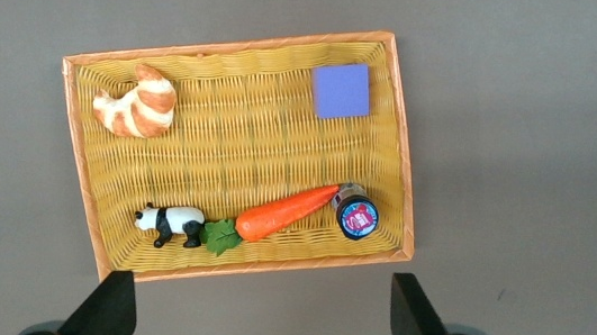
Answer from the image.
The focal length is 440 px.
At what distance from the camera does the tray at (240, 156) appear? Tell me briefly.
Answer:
Maybe 23.0 inches.
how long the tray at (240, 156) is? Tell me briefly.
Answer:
Around 15.7 inches, longest side.
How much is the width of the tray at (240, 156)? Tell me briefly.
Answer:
10.9 inches wide.
